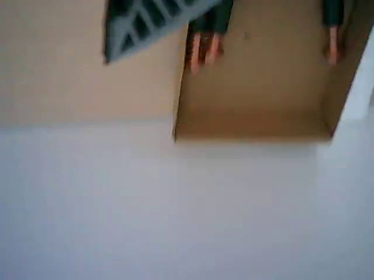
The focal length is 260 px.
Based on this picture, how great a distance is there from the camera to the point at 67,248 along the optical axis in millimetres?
423

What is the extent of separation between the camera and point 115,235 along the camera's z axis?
43.4 cm

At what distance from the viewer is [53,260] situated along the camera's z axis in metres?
0.41
